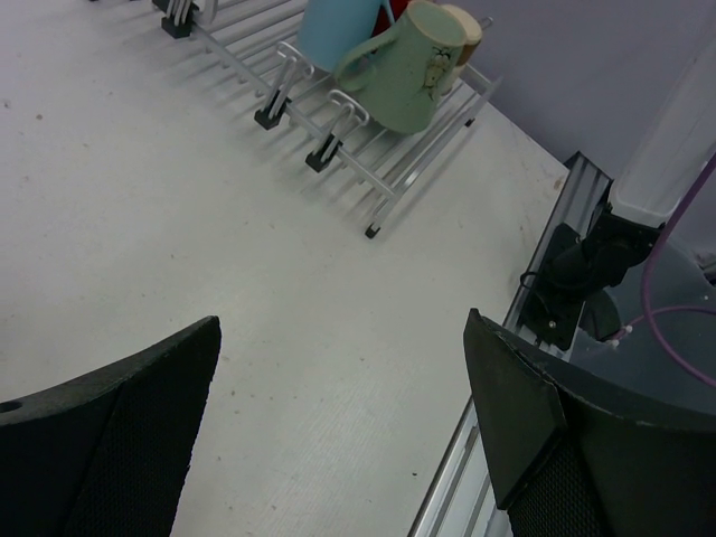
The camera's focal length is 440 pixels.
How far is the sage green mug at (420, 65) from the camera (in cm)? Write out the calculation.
True size: about 10.1 cm
Edges: (383, 32), (448, 91)
Size in the image = sqrt((448 - 383)^2 + (91 - 32)^2) = 88 px
Distance from the camera = focal length * true size / size in the image = 440 * 10.1 / 88 = 50.5 cm
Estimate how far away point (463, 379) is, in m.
0.455
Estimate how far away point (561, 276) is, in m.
0.530
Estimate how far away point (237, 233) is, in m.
0.427
